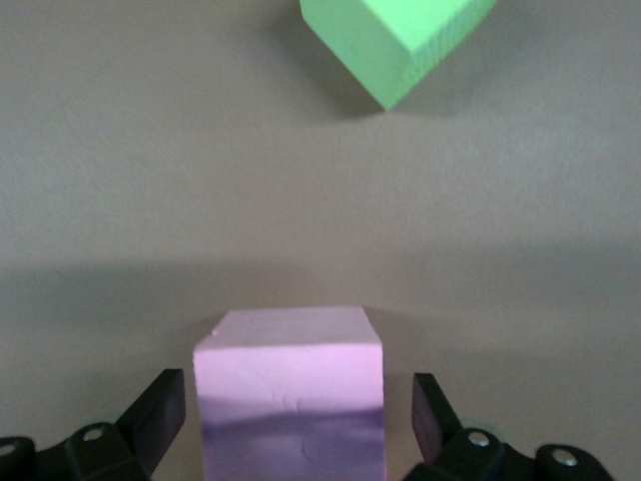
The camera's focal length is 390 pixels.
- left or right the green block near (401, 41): Right.
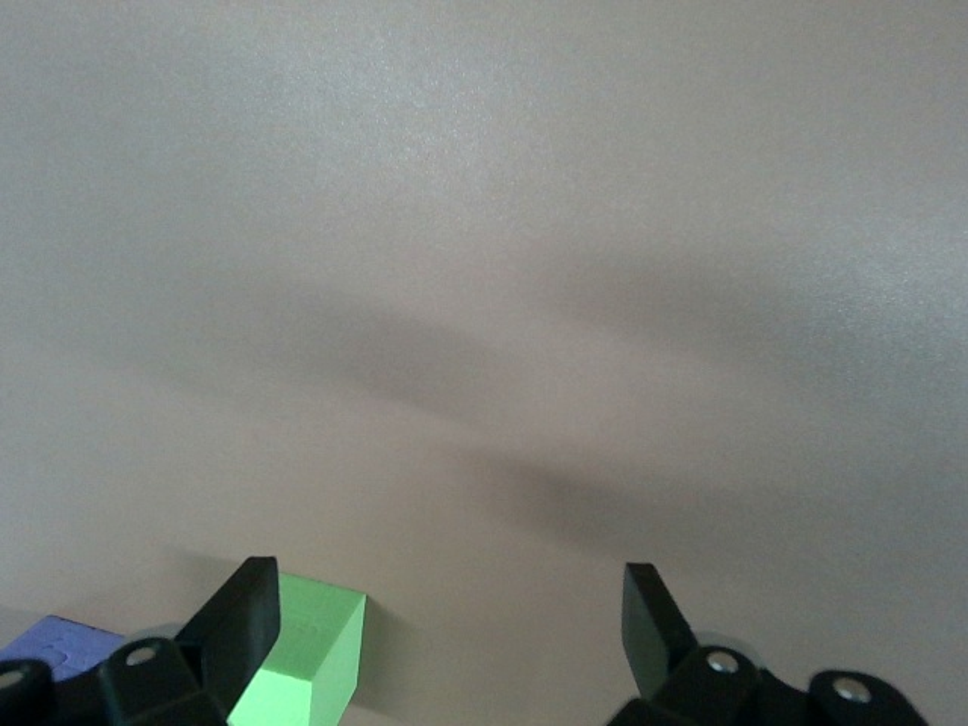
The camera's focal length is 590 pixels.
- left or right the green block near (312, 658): Left.
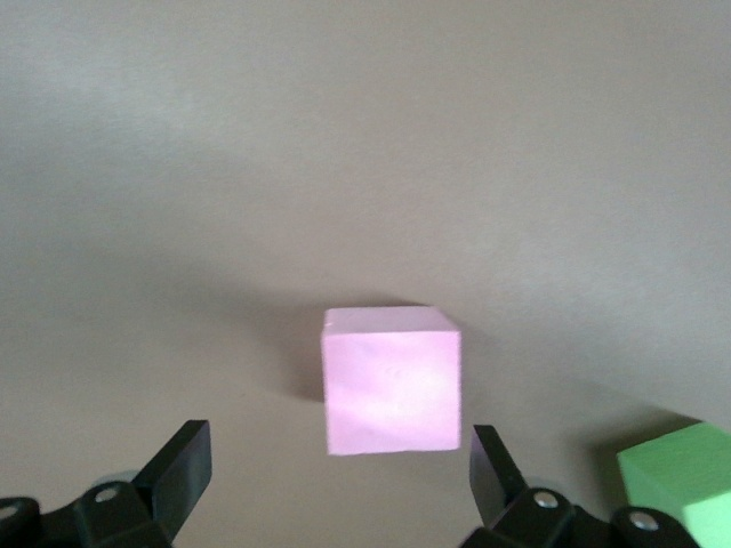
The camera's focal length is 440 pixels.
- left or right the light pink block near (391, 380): Right.
